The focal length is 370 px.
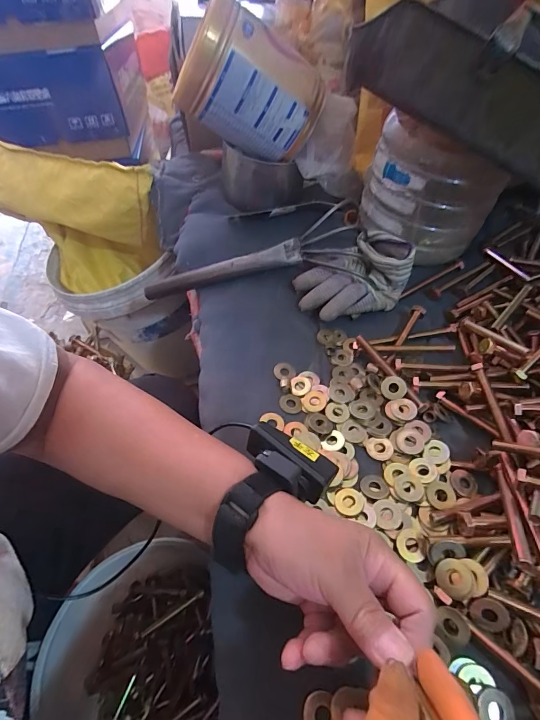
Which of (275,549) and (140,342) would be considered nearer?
(275,549)

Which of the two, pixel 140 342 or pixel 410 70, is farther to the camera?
pixel 140 342

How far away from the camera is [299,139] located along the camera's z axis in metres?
0.497

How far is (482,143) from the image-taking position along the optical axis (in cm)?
36.8

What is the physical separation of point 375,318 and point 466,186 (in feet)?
0.570

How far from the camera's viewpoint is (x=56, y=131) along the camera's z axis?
84.0 cm

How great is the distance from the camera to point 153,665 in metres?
0.513

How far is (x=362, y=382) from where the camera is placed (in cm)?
39.0

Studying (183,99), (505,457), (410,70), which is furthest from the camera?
(183,99)

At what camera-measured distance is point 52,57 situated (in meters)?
0.741

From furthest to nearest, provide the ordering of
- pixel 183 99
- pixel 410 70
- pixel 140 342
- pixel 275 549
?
1. pixel 140 342
2. pixel 183 99
3. pixel 410 70
4. pixel 275 549

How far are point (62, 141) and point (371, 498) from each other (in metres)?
0.998

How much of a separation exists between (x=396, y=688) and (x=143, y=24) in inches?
67.70

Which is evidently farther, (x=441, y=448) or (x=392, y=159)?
(x=392, y=159)

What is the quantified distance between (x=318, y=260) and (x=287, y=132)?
17.4 centimetres

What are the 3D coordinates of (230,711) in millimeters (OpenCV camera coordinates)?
(-27, 239, 250)

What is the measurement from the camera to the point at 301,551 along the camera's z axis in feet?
0.708

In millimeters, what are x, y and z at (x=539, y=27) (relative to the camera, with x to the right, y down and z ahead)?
(266, -328, 363)

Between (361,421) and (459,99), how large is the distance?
0.326 meters

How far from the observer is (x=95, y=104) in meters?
0.799

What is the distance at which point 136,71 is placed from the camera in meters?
1.009

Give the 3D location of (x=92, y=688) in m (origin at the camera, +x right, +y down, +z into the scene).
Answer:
(-0.248, 0.458, 0.514)

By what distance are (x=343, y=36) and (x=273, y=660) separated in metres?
0.782
